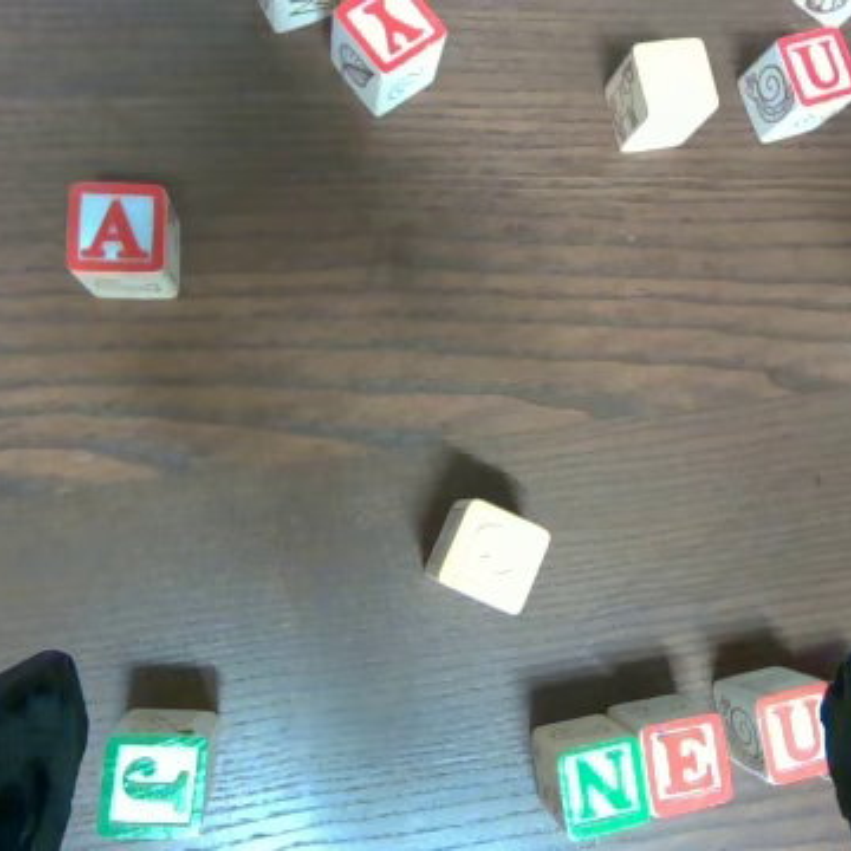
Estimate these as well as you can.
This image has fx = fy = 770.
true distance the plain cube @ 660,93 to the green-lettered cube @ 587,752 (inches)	9.4
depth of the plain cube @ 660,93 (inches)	11.4
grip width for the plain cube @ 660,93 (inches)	1.5
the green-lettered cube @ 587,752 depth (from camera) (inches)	9.9
